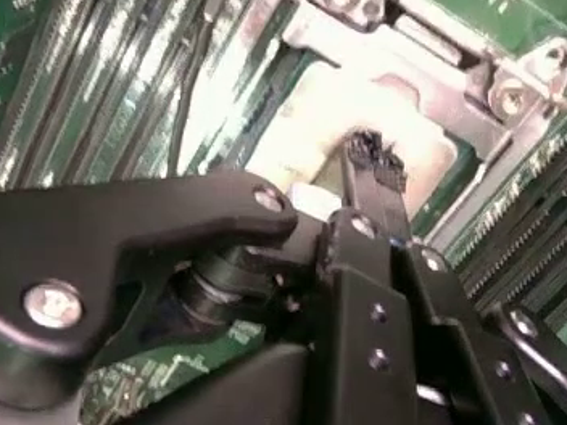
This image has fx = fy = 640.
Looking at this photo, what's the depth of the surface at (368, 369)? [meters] The surface at (368, 369) sits about 0.081m away.
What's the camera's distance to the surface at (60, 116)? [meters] Looks like 0.157m.
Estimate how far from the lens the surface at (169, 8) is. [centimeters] Its depth is about 14.3cm.
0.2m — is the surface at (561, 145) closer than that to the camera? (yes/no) yes
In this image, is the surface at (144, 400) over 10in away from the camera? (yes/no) no
